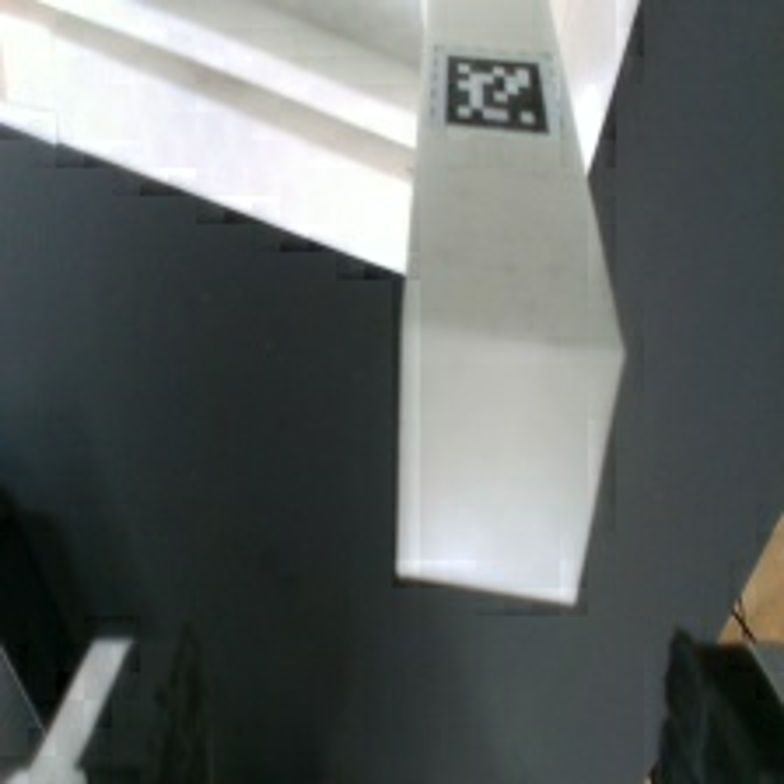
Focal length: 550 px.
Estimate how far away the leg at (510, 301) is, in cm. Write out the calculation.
Actual size ≈ 3.0 cm
Opposite edges: (404, 300), (611, 303)
Apparent size = √((611 - 404)² + (303 - 300)²) = 207 px
Distance from the camera = focal length · actual size / apparent size = 550 · 3.0 / 207 = 8.0 cm
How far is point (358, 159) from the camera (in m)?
0.186
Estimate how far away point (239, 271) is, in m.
0.228
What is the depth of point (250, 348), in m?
0.241
